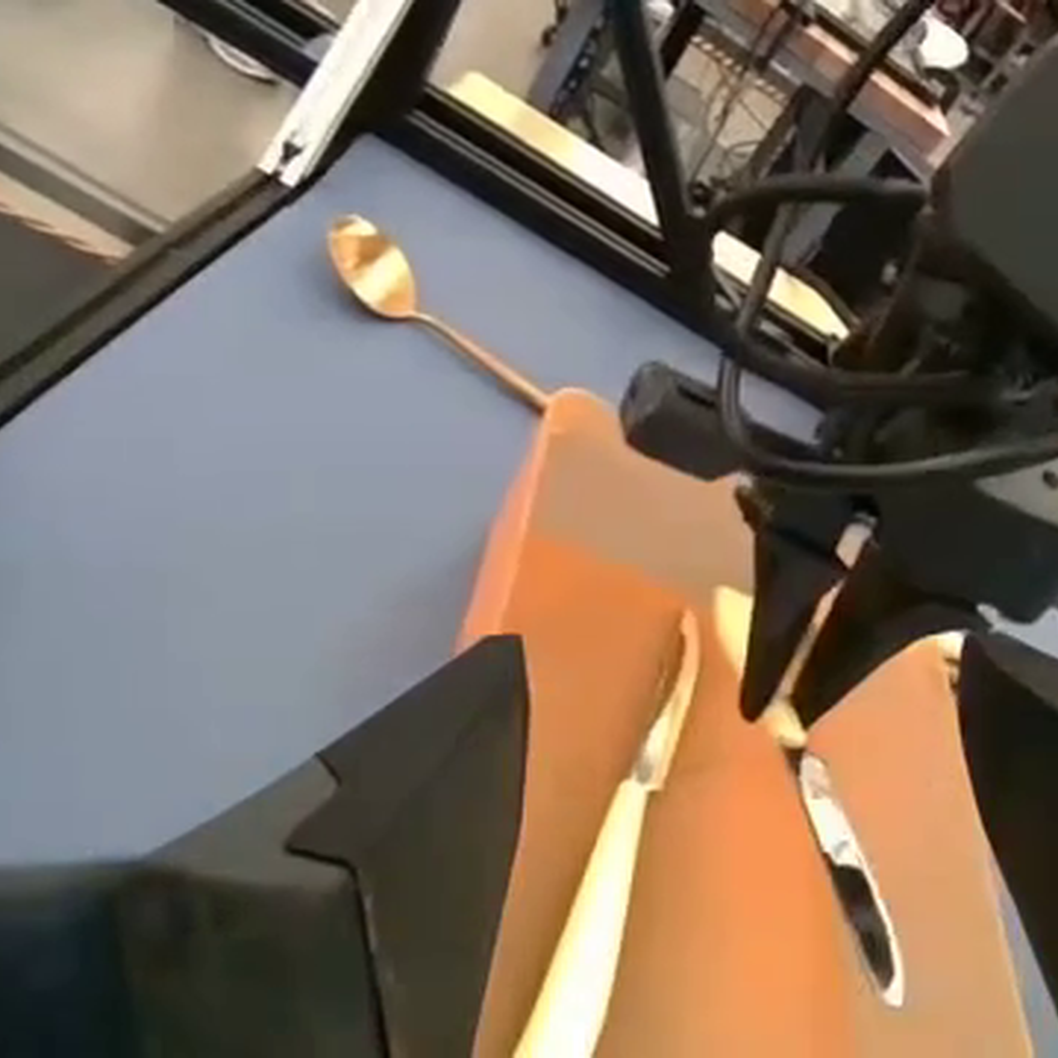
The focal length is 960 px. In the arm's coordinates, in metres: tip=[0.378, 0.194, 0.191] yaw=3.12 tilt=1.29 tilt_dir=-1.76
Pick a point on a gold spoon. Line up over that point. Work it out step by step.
Gold spoon: at (365, 260)
Spot straight below the gripper: below the image
Gap right in the image: about -0.075 m
Gap up in the image: about 0.356 m
Image right, in the arm's axes = (cos(yaw), sin(yaw)) = (cos(3.12), sin(3.12)) = (-1.000, 0.022)
Image up, in the arm's axes = (-sin(yaw), cos(yaw)) = (-0.022, -1.000)
Move = gap right * image right + gap up * image up = -0.075 * (-1.000, 0.022) + 0.356 * (-0.022, -1.000) = (0.067, -0.358) m
Target = tip + move = (0.378, 0.194) + (0.067, -0.358) = (0.445, -0.164) m
Distance to move = sqrt(0.067^2 + (-0.358)^2) = 0.364 m
Lined up to begin with (within 0.02 m)? 0.364 >= 0.02, so no
